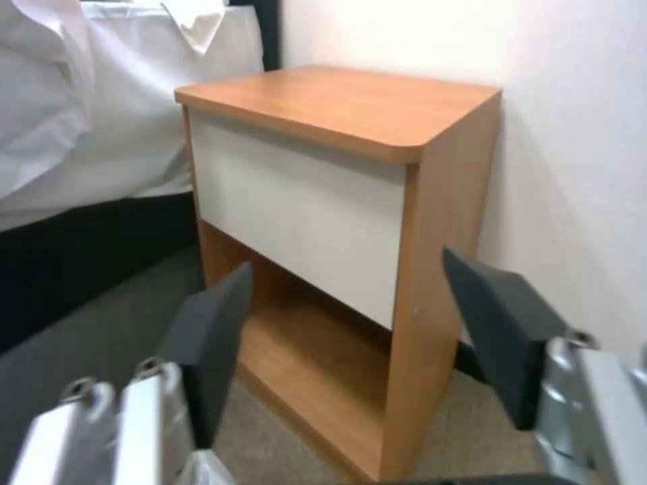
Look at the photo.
Estimate depth: the table @ [337, 121]. (Unit: millimetres) Roughly is fine. Tell me briefly.
Answer:
Maybe 382 mm.
How far away from the viewer does the point at [254, 431] sit in millimetres? Roughly is fine. Tell me briefly.
Answer:
The depth is 638 mm.
please estimate depth for the point at [23, 48]
(Unit: millimetres) Roughly is fine. Tell me briefly.
Answer:
It's about 343 mm away.
What depth would a depth sensor at the camera report for the point at [126, 187] in millimetres? Roughly is fine. Tell me briefly.
Answer:
Maybe 514 mm.
